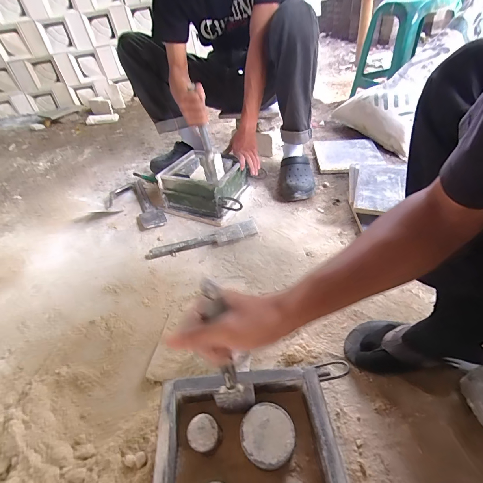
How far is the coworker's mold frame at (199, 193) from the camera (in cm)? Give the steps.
Endpoints: (156, 183), (248, 183)
Actual size ≈ 32.3 cm
Size in pixels = 248 - 156 = 92 px
Focal length ≈ 280 px
Depth = focal length · actual size / size in pixels = 280 · 32.3 / 92 = 98.3 cm
